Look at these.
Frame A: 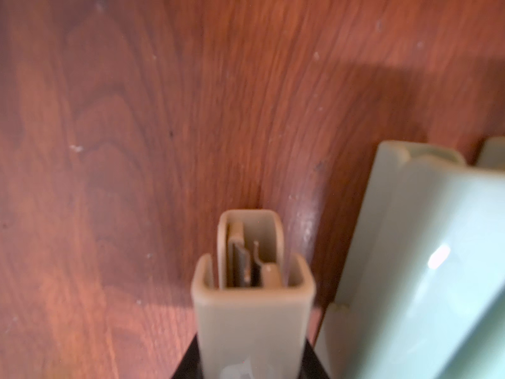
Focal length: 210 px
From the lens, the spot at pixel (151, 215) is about 3.4 inches away.
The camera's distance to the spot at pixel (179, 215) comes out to 3.4 inches.
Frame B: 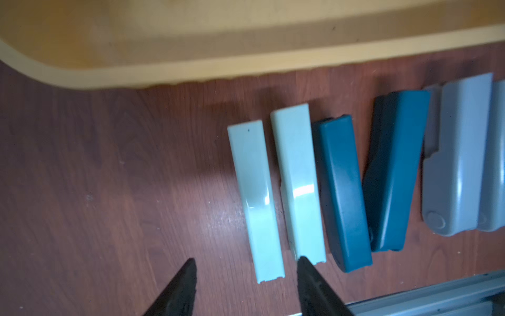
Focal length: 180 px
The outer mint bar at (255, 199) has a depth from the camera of 5.7 inches.
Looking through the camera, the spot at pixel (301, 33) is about 6.1 inches away.
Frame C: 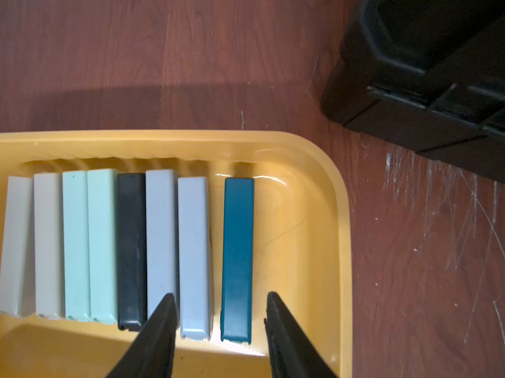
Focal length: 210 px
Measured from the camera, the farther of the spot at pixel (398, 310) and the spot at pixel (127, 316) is the spot at pixel (398, 310).
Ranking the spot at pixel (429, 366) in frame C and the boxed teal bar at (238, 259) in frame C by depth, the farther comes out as the spot at pixel (429, 366) in frame C.
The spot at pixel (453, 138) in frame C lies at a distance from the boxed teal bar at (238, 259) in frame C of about 7.2 inches.
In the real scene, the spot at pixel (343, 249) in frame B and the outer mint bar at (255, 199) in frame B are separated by 3.7 inches, point to point.
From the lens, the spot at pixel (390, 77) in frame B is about 6.7 inches away.
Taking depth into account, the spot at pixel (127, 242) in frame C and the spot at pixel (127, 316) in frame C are 2.5 inches apart.
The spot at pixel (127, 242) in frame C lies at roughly 7.4 inches from the camera.
